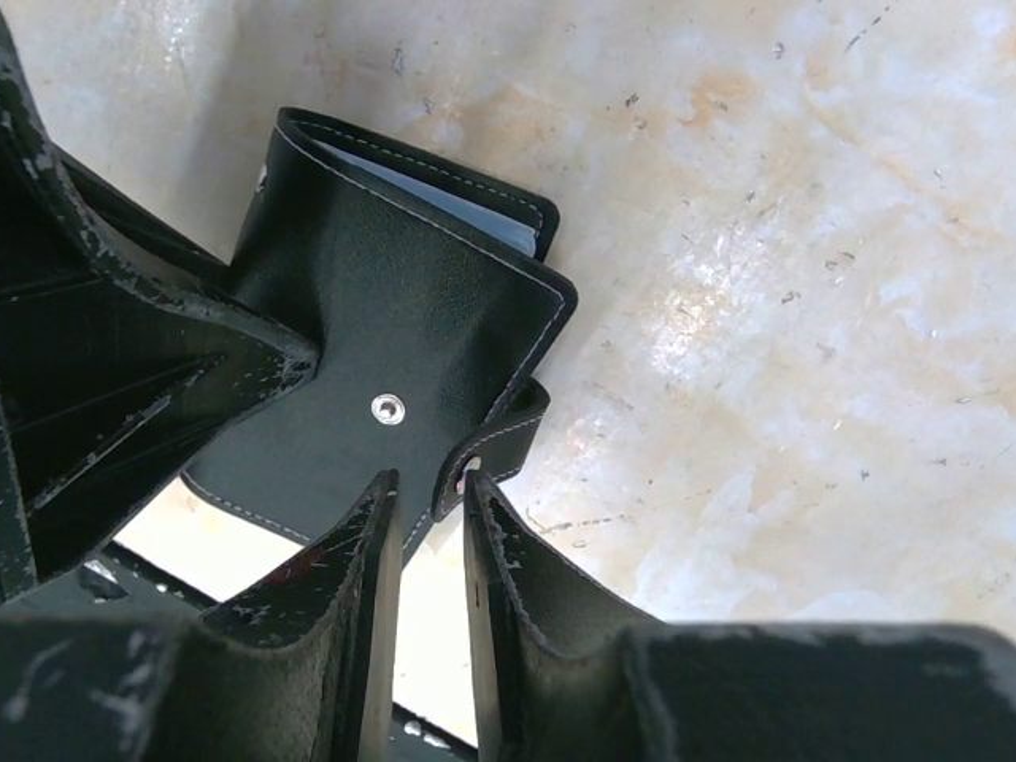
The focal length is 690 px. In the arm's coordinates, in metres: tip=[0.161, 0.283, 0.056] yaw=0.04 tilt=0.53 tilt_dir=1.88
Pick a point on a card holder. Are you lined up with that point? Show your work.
Card holder: at (392, 246)
Spot straight below the gripper: (451, 428)
Offset right in the image ~ -0.013 m
Offset up in the image ~ 0.047 m
Image right, in the arm's axes = (cos(yaw), sin(yaw)) = (cos(0.04), sin(0.04)) = (0.999, 0.040)
Image up, in the arm's axes = (-sin(yaw), cos(yaw)) = (-0.040, 0.999)
Move = offset right * image right + offset up * image up = -0.013 * (0.999, 0.040) + 0.047 * (-0.040, 0.999) = (-0.015, 0.046) m
Goal = tip + move = (0.161, 0.283) + (-0.015, 0.046) = (0.146, 0.329) m
Distance to move = sqrt((-0.015)**2 + 0.046**2) = 0.048 m
Lined up (within 0.02 m)? 0.048 >= 0.02, so no
